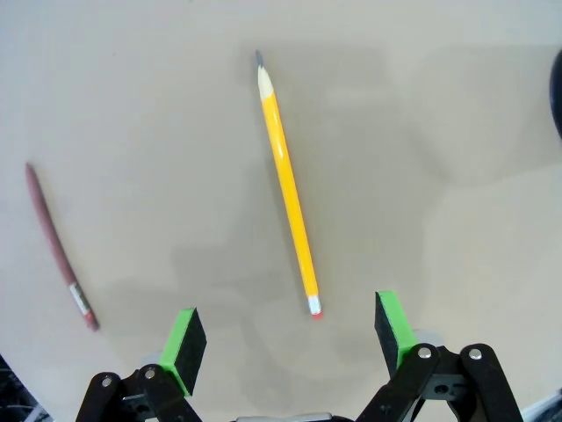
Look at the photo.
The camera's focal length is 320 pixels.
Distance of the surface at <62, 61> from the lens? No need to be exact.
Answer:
16cm
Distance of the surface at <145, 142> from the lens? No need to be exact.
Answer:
18cm
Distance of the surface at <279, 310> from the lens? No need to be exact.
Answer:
21cm
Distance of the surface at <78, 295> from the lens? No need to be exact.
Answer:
21cm
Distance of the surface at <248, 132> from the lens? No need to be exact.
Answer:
17cm
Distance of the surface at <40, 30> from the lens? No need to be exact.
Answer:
15cm
